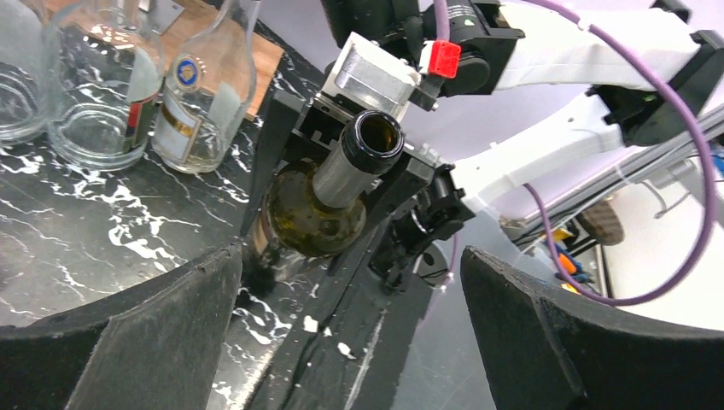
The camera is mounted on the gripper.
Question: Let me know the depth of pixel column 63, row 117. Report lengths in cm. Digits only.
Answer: 34.5

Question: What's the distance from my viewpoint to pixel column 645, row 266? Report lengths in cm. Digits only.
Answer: 131.1

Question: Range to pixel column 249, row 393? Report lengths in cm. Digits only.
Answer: 36.9

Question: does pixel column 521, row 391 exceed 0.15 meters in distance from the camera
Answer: no

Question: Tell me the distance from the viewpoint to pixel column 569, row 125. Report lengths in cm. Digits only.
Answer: 43.7

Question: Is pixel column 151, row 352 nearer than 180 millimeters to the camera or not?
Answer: yes

